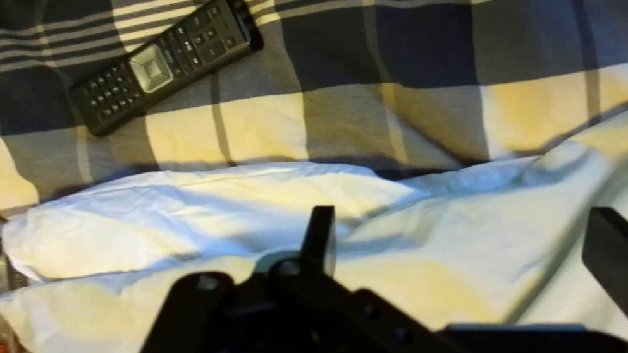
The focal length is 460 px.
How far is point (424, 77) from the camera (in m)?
0.35
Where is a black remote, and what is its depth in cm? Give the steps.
Pixel: (168, 64)
Opposite edges: (151, 39), (179, 89)
Size in the image = √((179 − 151)² + (89 − 39)²) = 57 px
True size ≈ 4.7 cm
Depth = focal length × true size / size in the image = 460 × 4.7 / 57 = 37.9 cm
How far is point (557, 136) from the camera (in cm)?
33.5
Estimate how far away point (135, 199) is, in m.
0.41
